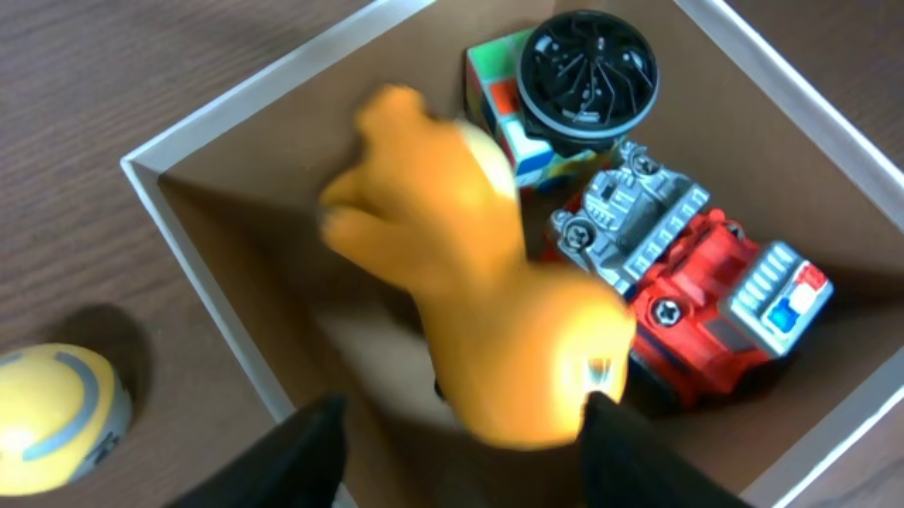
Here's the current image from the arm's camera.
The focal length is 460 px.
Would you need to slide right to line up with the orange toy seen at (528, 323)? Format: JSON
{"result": true}
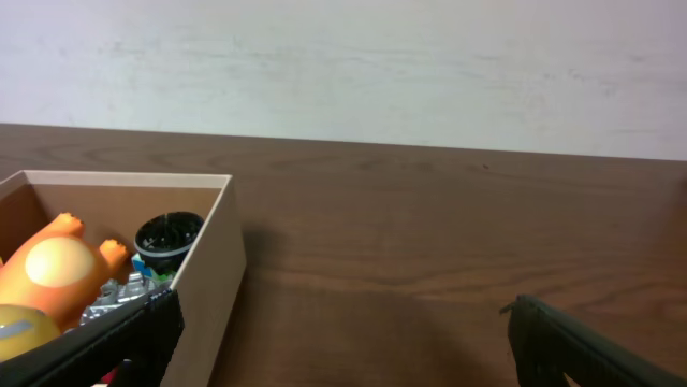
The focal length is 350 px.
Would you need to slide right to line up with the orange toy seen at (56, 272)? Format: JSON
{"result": false}
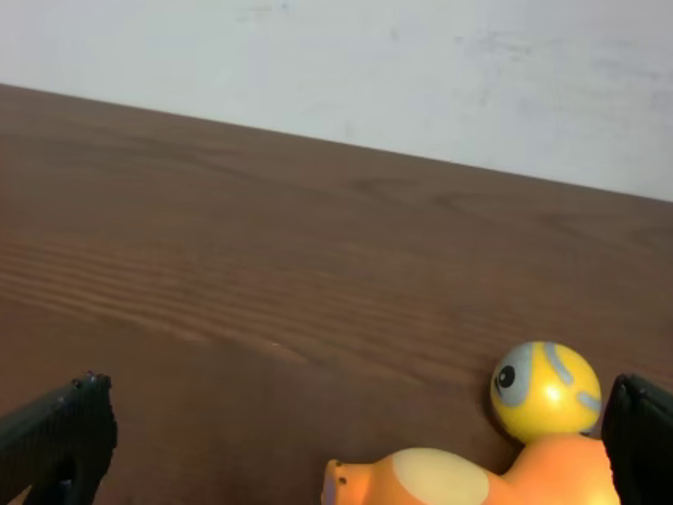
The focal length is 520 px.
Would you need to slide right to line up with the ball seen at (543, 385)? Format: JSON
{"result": true}
